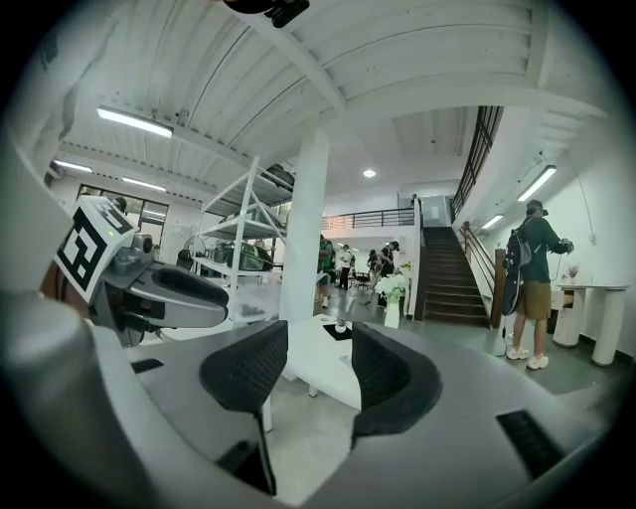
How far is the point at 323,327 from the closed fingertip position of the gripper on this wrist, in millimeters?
879

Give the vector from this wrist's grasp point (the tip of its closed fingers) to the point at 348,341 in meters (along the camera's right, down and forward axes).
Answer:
(0.154, 0.424, 0.599)

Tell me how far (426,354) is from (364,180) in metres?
7.501

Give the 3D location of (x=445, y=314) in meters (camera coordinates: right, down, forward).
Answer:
(2.269, 1.173, 2.127)

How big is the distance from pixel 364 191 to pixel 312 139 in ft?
20.451

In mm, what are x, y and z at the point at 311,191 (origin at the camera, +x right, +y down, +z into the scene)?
(-82, -566, 1402)

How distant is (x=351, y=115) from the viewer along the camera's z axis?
1.220m

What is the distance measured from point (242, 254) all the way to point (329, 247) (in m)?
2.404

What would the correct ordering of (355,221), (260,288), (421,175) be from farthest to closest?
(355,221) → (421,175) → (260,288)

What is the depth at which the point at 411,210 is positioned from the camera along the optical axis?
218.69 inches

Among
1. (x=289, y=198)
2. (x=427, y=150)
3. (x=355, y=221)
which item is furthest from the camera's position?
(x=355, y=221)

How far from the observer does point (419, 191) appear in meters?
5.474

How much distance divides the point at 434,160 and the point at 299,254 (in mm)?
6432

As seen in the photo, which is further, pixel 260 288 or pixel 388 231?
pixel 388 231

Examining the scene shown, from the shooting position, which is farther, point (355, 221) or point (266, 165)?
point (355, 221)

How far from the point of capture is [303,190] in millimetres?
1373

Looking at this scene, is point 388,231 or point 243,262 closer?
point 243,262

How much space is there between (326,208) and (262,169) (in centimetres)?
708.7

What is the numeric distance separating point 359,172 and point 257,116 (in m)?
5.415

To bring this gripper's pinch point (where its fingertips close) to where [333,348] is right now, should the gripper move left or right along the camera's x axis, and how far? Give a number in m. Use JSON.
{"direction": "right", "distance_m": 0.070}

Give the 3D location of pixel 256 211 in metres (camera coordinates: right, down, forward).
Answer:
(-0.597, -0.364, 1.339)

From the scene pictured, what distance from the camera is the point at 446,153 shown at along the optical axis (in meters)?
3.776

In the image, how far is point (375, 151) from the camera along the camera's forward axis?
468.7cm

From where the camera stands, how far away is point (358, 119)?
125.3 cm

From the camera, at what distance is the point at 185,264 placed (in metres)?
1.960

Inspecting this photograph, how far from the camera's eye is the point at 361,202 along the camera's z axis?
6.999m

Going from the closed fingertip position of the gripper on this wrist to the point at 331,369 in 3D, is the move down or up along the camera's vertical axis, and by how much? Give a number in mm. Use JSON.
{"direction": "down", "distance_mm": 401}
